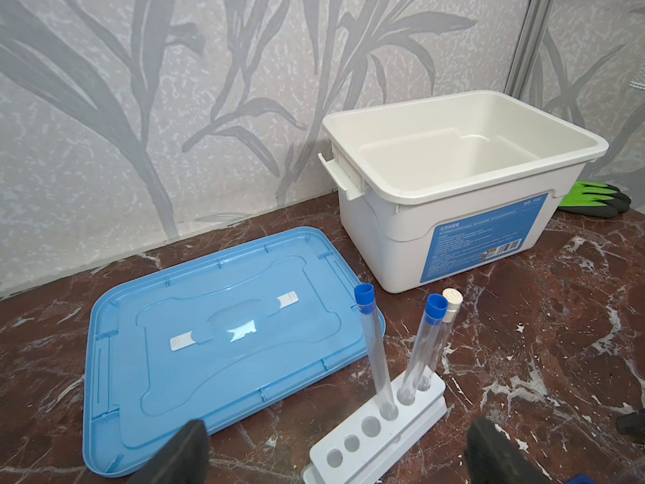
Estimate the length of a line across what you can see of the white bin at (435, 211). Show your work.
True size ≈ 26.6 cm
Edge pixels: (445, 96), (499, 257)
Size in pixels = √((499 - 445)² + (257 - 96)²) = 170 px
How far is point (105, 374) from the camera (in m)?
0.376
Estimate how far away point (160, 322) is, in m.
0.429
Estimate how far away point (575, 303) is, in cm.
45.9
